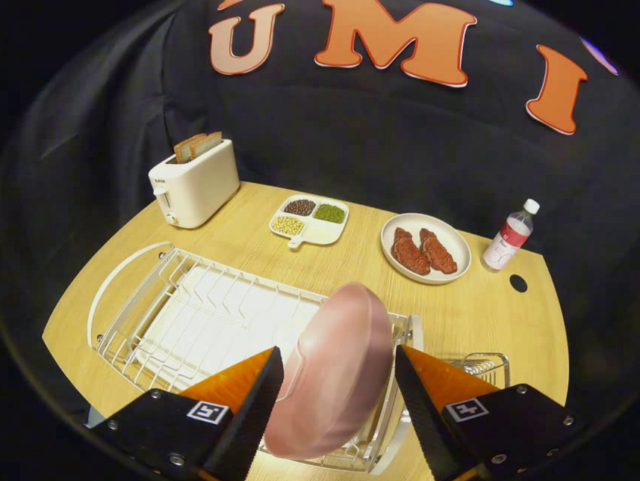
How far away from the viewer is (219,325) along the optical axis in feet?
1.043

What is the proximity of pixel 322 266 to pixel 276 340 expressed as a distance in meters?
0.166

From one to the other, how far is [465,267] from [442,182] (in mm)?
240

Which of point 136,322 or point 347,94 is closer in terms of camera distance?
point 136,322

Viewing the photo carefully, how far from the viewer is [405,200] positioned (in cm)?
57.5

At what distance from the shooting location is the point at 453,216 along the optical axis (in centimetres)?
54.8

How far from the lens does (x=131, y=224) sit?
494mm

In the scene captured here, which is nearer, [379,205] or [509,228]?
[509,228]

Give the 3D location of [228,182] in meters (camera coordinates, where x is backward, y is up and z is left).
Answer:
(-0.531, 0.155, 0.216)

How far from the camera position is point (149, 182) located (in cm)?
73.5

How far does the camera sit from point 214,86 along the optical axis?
0.530m

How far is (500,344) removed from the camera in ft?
0.944

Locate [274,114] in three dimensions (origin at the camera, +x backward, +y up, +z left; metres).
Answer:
(-0.545, 0.370, 0.122)

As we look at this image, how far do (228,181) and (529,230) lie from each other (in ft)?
2.111

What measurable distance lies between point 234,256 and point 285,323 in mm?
178

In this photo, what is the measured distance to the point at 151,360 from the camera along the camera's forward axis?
0.258 m

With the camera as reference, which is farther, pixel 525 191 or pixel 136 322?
pixel 525 191
